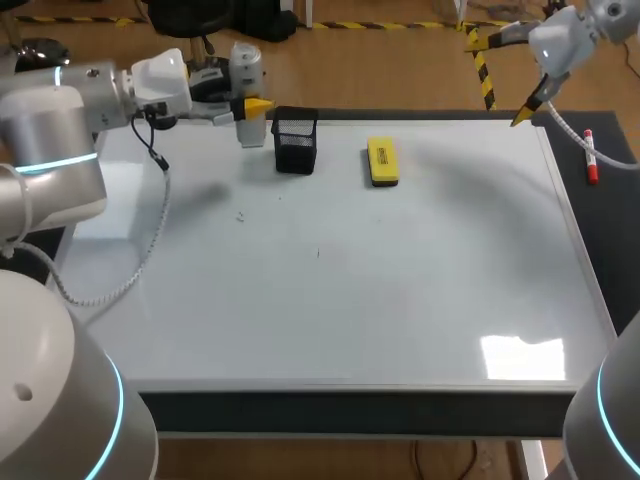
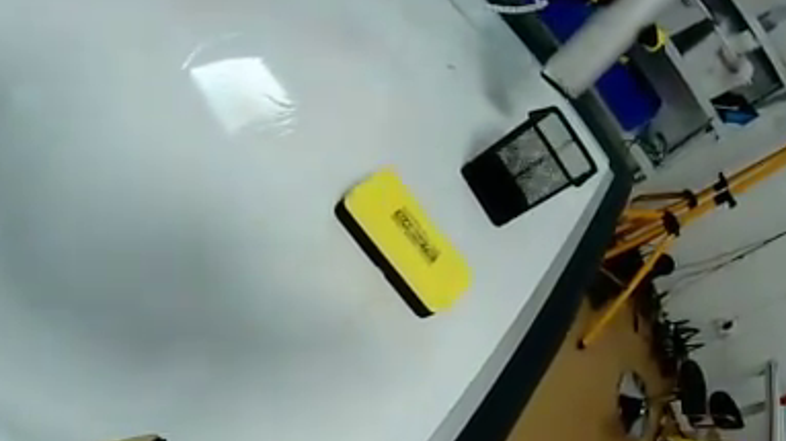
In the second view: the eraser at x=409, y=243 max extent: 4.5 inches.
